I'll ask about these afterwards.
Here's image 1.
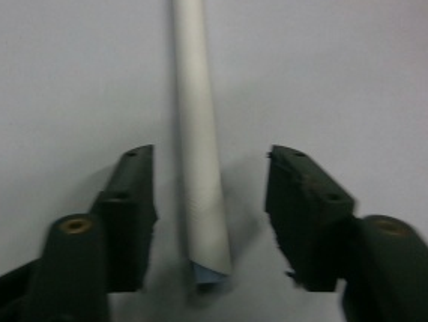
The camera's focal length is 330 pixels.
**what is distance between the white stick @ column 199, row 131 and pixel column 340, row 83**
68mm

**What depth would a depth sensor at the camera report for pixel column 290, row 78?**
141mm

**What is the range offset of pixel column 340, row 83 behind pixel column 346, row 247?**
70mm

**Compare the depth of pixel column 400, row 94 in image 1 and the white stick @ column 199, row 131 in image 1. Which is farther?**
pixel column 400, row 94 in image 1

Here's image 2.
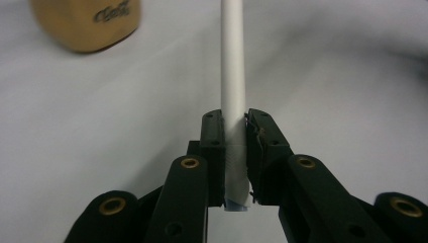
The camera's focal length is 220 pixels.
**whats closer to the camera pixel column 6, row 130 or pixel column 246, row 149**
pixel column 246, row 149

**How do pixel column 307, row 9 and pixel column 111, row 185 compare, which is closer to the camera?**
pixel column 111, row 185

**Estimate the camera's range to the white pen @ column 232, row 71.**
94mm

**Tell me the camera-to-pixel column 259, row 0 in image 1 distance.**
156mm

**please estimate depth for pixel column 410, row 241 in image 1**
66mm

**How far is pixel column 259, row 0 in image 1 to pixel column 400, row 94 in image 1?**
75mm

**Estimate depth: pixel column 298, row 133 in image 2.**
186mm

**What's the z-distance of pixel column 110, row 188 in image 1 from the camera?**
74mm

